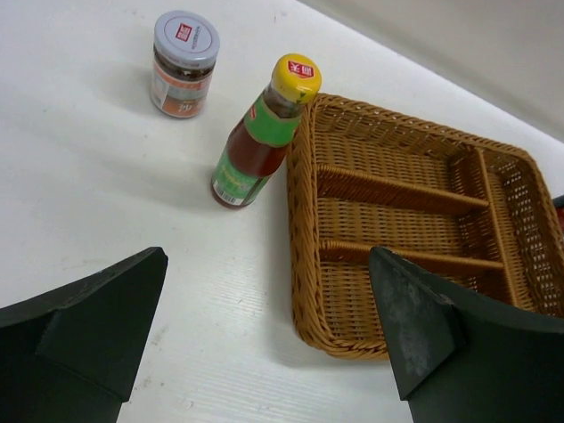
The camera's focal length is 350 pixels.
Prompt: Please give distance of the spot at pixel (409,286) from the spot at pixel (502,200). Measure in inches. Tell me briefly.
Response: Just about 21.4 in.

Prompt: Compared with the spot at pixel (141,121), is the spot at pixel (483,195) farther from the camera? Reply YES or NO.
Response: YES.

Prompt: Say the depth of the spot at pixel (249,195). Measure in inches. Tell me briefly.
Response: Roughly 13.9 in from the viewpoint.

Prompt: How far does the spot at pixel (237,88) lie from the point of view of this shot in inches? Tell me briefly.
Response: Roughly 17.6 in.

